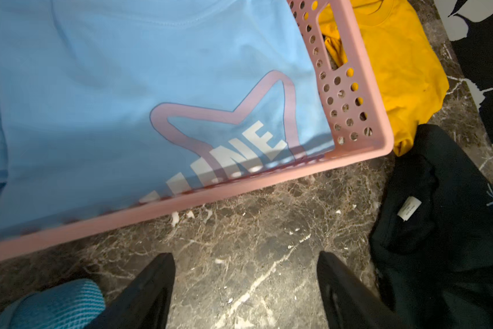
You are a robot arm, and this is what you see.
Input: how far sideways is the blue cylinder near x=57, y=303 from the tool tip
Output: 10.8 cm to the left.
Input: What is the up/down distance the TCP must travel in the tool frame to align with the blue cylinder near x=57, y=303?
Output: 3.4 cm down.
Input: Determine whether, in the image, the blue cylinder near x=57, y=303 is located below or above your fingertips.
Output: Below.
